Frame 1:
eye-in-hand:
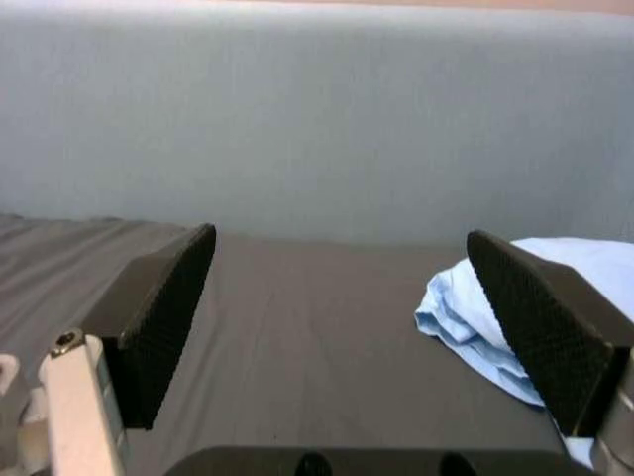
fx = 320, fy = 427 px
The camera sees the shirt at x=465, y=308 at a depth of 42.4cm.
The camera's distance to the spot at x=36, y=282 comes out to 50.6cm.
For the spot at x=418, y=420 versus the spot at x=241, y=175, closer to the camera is the spot at x=418, y=420.
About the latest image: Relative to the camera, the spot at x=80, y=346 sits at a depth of 7.4cm.
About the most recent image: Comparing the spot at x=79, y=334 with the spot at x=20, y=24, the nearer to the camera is the spot at x=79, y=334.
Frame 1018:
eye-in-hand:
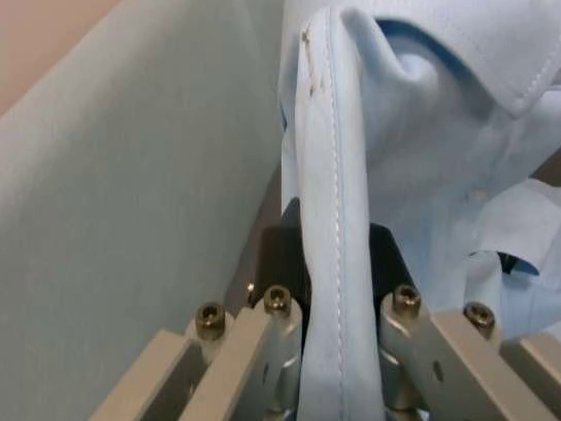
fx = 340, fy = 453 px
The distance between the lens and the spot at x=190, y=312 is 56.4cm.
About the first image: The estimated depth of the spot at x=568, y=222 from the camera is 70.1cm.
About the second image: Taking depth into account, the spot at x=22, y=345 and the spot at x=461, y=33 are 44.1cm apart.
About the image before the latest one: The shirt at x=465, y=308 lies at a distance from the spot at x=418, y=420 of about 13.8cm.
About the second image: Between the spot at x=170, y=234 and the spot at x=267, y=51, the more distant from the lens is the spot at x=267, y=51.
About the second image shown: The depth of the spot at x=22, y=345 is 35.4cm.
